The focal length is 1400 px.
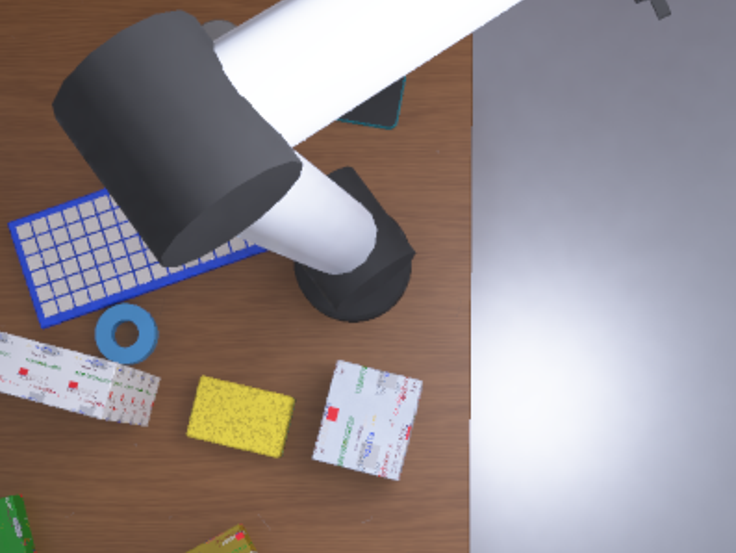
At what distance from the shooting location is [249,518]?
1.573m

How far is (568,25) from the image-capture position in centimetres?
243.7

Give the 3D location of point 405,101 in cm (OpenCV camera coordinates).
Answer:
(4.3, -20.3, 163.2)

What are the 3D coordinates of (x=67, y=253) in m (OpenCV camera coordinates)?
(-0.345, -0.026, 1.608)

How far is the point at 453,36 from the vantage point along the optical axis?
88.7 centimetres

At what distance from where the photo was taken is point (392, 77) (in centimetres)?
86.8

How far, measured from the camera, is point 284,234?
103.7 centimetres

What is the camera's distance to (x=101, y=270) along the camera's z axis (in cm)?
160.3

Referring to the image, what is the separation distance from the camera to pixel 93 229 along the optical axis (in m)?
1.610

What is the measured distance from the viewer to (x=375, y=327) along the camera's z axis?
1.597 m

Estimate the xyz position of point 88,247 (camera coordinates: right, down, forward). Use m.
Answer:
(-0.321, -0.033, 1.608)

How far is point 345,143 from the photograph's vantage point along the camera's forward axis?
1.628 m
